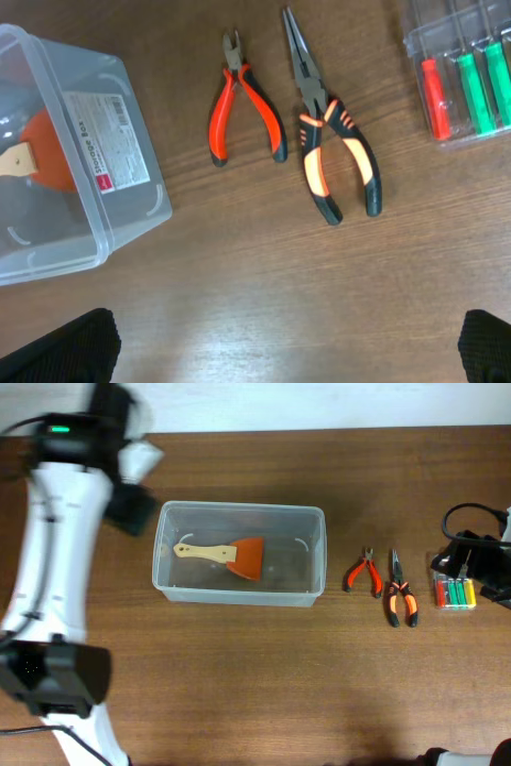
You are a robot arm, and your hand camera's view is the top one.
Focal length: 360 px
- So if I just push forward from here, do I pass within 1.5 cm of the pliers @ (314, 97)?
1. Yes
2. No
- 2
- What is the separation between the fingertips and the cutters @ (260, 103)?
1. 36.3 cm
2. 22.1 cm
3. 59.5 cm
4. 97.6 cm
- 2
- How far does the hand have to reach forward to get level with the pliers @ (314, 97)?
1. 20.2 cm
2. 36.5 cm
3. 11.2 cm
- 1
